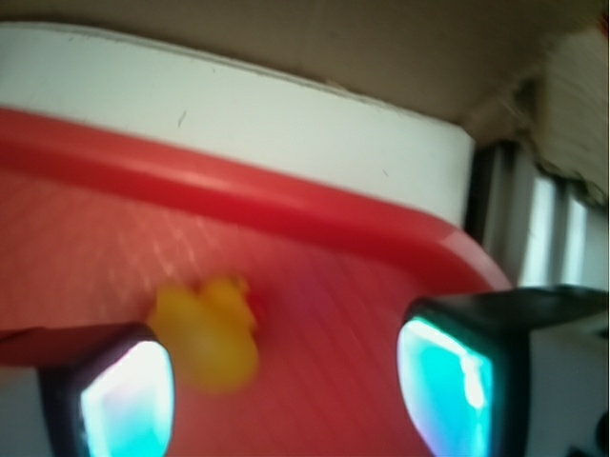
Input: How far is the duck near <211, 331> from where the picture was taken? Measure in mm.
Output: 86 millimetres
Input: how far is the duck near <211, 331> from the surface at <145, 273> in real life
Measure in mm.
Output: 33 millimetres
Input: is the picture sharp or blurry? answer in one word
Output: blurry
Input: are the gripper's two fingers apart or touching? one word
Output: apart
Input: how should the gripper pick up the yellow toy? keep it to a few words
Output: close gently around its body
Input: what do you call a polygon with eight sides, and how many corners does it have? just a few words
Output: an octagon, with eight corners
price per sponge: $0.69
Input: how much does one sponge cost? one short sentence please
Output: one sponge costs $0.69.
Input: Distance of the surface at <545, 163> from the lens? Measure in mm.
Output: 111 millimetres
